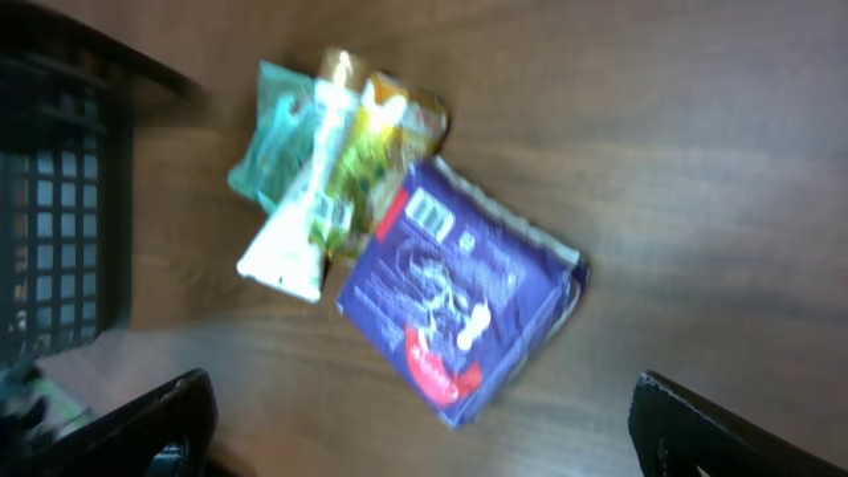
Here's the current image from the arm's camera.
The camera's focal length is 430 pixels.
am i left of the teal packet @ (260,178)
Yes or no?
no

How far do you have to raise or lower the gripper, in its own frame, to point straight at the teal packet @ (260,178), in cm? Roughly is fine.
4 down

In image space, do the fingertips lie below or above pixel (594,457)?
above

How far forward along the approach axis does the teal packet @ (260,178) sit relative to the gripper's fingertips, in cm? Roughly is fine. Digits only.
30

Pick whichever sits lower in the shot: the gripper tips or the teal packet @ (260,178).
the gripper tips

